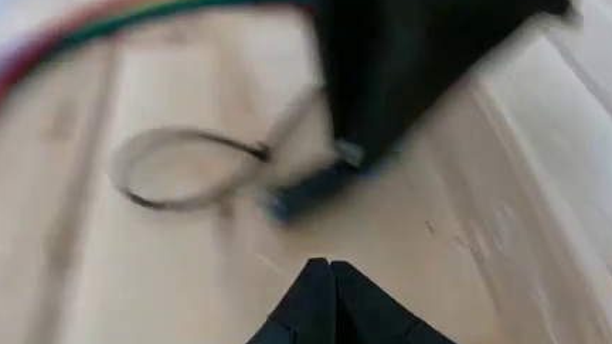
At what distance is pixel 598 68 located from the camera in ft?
0.80

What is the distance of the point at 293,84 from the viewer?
0.23 m

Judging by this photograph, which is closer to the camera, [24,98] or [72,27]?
[24,98]

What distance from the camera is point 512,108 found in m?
0.22

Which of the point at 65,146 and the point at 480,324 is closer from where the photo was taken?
the point at 480,324

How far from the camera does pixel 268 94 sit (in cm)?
22.2

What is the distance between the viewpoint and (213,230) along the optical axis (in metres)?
0.16

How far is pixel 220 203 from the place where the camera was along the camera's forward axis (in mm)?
173

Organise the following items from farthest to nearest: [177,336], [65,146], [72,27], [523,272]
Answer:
1. [72,27]
2. [65,146]
3. [523,272]
4. [177,336]

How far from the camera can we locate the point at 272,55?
0.806 feet

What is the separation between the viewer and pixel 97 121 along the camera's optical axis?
0.20m

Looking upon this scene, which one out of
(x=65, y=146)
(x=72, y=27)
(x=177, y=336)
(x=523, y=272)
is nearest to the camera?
(x=177, y=336)

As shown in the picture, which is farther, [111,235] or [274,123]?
[274,123]

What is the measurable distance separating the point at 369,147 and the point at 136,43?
0.521 ft

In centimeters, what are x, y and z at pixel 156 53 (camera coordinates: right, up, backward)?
(-7.9, 6.3, -24.5)

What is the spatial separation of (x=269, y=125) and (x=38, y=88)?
0.12 meters

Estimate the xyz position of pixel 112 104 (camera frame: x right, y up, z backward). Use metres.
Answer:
(-0.090, 0.032, -0.213)

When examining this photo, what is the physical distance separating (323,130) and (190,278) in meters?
0.09

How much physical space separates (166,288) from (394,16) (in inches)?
4.33

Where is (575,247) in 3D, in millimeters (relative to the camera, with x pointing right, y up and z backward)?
(96, -27, -163)

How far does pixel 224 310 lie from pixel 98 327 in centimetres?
3.9

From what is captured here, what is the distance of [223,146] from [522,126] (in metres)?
0.13

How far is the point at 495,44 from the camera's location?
0.14 metres
